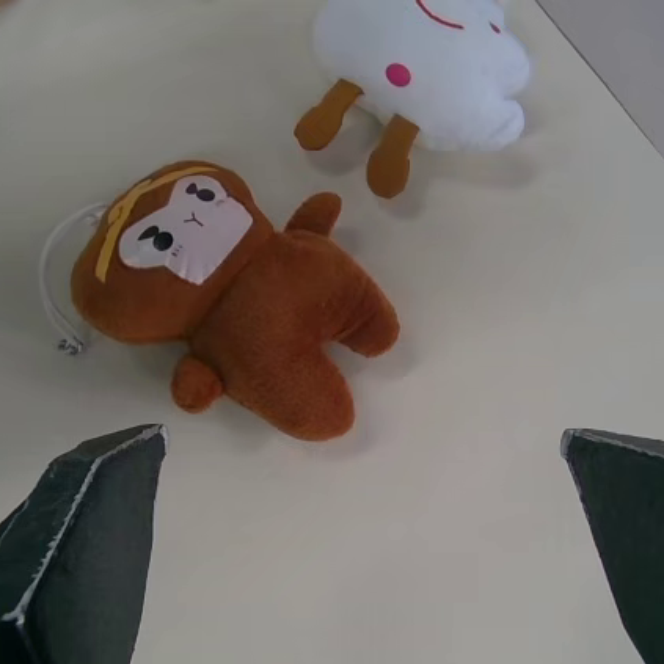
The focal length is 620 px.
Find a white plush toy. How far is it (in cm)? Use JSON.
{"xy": [438, 66], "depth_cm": 23.8}
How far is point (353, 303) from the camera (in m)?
0.219
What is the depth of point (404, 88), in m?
0.241
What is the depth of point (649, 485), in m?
0.081
